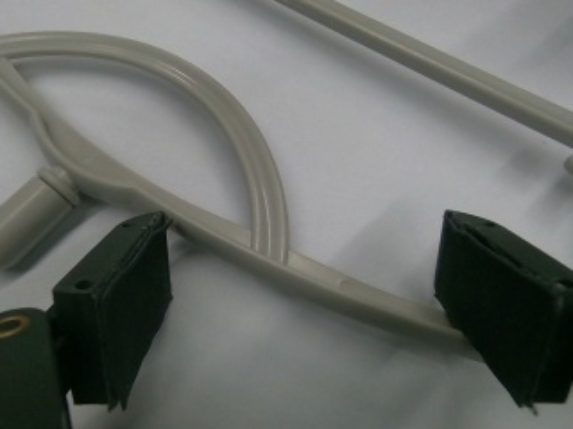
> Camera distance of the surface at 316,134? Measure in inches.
5.1 inches.
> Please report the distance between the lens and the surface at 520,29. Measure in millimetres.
163 millimetres.
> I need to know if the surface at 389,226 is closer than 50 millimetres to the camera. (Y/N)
N.
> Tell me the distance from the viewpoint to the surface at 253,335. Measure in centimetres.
9.8 centimetres.
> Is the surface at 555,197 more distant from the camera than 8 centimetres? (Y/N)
Y.
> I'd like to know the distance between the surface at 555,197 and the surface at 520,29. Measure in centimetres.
8.0 centimetres.
